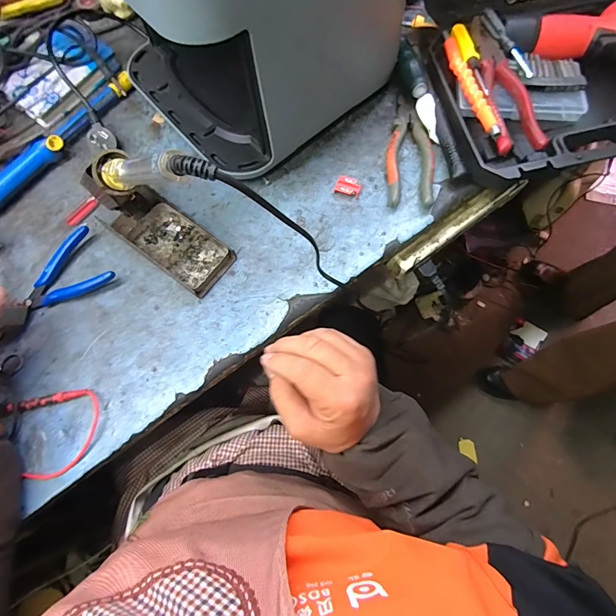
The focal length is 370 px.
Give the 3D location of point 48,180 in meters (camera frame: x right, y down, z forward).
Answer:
(-0.357, -0.175, 0.512)

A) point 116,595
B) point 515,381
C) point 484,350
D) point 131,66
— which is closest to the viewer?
point 116,595

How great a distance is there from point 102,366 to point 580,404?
4.150 feet

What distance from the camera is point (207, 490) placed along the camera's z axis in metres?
0.382

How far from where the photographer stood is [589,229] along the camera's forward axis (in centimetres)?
137.5

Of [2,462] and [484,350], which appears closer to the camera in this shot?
[2,462]

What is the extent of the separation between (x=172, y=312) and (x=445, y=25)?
1.678 ft

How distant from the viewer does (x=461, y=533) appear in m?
0.343

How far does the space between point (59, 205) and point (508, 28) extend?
2.036 feet

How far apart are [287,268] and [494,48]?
374 mm

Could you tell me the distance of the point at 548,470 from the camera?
1104mm

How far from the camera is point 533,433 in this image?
3.710 ft

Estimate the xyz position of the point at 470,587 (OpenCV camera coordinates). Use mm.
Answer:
(93, 159, 212)

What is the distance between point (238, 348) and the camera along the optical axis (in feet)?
1.358

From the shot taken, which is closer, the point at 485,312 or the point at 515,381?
the point at 515,381

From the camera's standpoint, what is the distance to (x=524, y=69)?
0.454 meters

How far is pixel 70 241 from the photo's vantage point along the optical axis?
18.29 inches

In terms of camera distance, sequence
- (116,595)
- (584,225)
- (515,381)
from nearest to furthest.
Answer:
(116,595)
(515,381)
(584,225)

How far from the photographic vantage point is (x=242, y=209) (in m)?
0.474

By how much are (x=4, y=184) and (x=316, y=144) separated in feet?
1.340

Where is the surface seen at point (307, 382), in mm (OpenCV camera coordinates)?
(0, 60, 299)

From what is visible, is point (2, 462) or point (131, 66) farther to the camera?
point (131, 66)

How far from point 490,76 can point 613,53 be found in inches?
6.12
